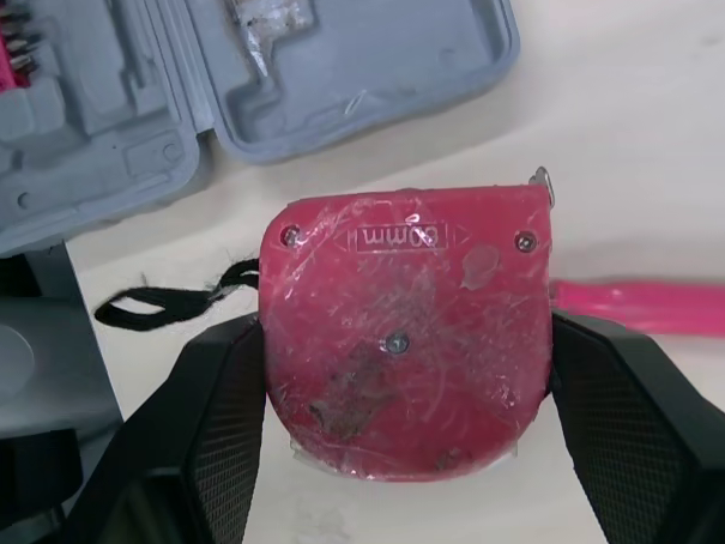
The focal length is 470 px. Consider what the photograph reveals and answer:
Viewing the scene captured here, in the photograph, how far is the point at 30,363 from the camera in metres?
0.293

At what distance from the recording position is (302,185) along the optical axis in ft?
0.703

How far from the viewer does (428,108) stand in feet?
0.646

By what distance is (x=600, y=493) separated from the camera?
76 millimetres

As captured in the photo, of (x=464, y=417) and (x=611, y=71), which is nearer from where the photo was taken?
(x=464, y=417)

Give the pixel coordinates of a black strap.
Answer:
[153,308]

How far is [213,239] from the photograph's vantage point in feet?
0.716

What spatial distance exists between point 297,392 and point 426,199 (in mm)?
46

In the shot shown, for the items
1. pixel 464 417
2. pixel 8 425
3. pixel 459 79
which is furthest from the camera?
pixel 8 425

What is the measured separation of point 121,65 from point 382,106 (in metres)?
0.115

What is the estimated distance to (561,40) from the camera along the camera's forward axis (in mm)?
207

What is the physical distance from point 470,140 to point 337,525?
0.188 m

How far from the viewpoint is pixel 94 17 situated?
0.202m

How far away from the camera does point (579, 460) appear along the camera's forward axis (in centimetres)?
8.5

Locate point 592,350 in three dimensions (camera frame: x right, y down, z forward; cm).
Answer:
(3.9, 1.3, 7.9)

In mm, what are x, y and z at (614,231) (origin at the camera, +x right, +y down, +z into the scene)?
(111, -18, 206)

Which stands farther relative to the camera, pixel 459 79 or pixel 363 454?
pixel 459 79
